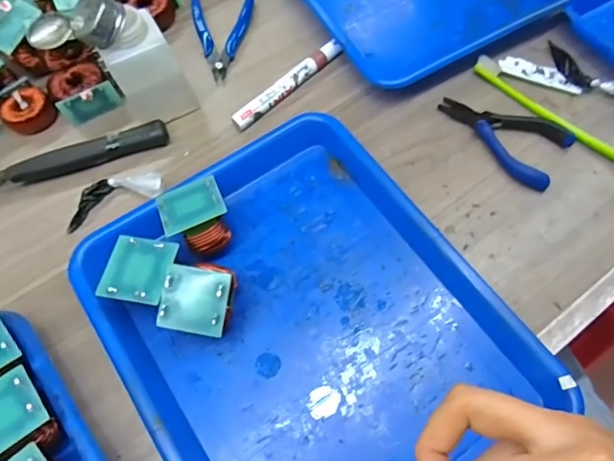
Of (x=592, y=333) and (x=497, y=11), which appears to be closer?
(x=497, y=11)

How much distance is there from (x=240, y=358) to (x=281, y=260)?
0.084m

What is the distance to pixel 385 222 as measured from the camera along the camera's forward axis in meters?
0.389

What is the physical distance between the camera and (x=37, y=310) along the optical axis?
0.399 metres

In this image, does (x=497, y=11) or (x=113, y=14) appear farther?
(x=497, y=11)

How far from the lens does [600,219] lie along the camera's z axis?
375 millimetres

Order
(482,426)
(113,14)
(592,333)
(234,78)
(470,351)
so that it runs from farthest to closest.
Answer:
(592,333)
(234,78)
(113,14)
(470,351)
(482,426)

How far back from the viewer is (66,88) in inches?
19.14

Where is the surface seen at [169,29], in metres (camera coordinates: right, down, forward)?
(-0.145, -0.220, 0.555)

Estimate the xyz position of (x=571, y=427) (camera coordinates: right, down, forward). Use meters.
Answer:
(0.102, 0.076, 0.162)

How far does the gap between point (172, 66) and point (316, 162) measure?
15.3 centimetres

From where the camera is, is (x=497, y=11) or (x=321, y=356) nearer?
(x=321, y=356)

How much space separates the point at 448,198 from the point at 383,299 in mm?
114

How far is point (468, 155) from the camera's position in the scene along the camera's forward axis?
0.420 metres

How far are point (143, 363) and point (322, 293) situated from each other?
138 mm

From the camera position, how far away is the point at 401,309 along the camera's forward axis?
14.05 inches

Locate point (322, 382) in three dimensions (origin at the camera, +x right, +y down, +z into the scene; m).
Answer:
(0.014, 0.113, 0.342)

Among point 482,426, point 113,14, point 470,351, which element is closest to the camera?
point 482,426

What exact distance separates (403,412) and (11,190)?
0.397m

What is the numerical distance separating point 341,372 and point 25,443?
7.99 inches

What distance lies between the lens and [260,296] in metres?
0.381

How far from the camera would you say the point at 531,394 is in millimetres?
308

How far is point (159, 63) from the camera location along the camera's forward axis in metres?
0.435
